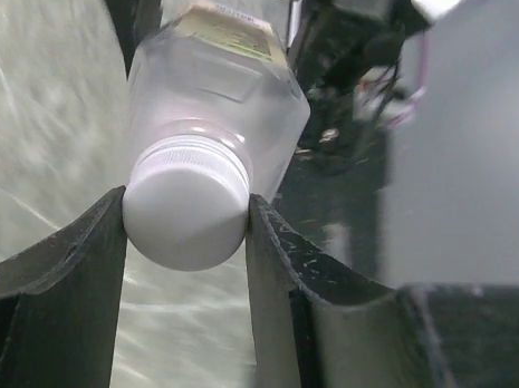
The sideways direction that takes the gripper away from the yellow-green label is left.
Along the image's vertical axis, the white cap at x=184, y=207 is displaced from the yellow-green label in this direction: down.
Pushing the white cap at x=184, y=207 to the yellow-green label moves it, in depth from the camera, farther
